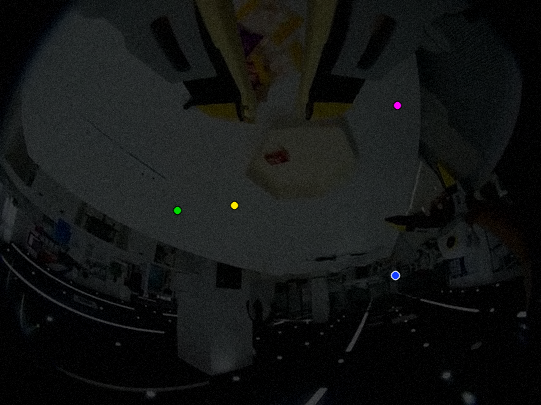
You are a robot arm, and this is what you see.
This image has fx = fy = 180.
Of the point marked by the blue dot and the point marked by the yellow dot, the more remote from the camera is the point marked by the blue dot.
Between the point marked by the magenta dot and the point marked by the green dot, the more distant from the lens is the point marked by the green dot.
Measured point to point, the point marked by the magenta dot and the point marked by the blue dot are 6972 millimetres apart.
